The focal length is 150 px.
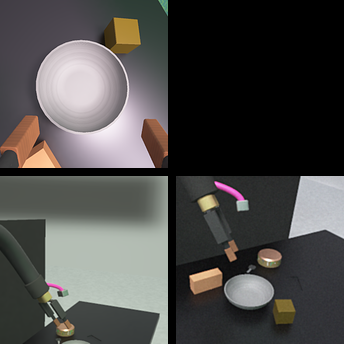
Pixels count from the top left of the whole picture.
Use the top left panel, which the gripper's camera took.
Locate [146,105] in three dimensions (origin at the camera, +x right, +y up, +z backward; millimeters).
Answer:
(117, -40, -269)

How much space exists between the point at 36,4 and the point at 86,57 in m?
0.123

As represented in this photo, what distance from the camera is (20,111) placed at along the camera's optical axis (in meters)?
0.221

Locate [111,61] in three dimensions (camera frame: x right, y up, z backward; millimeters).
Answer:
(46, 36, -238)

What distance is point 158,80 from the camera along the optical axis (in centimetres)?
28.3

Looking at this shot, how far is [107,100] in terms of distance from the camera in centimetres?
24.3

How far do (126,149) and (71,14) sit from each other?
254 millimetres

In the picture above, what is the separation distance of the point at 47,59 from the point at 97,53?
0.267ft

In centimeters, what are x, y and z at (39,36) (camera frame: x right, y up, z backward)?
(-7.3, 7.8, -24.4)

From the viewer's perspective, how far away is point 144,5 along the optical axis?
0.303m

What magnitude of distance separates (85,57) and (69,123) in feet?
0.353

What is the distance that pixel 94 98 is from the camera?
245 millimetres

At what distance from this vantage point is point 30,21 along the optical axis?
24.4 cm

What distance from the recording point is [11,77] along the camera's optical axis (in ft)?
0.738

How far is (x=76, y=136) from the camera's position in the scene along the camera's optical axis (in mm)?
233

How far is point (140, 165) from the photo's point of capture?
0.817 feet
